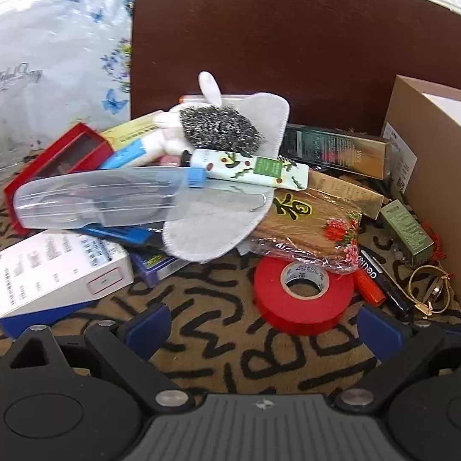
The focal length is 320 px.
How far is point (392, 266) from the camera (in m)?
0.254
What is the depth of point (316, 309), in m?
0.208
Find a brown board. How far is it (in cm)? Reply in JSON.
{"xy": [311, 49], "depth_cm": 33.0}
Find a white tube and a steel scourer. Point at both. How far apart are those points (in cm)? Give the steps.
White tube: at (252, 167), depth ≈ 26.2 cm
Steel scourer: at (218, 129), depth ≈ 26.2 cm
Difference in the image plane ≈ 4.6 cm
Depth difference = 26.2 − 26.2 = 0.0 cm
Distance = √(difference in the image plane² + depth difference²) = √(4.6² + 0.0²) = 4.6 cm
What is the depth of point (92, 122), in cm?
38.2
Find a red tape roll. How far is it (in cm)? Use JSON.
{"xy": [302, 290], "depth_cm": 23.1}
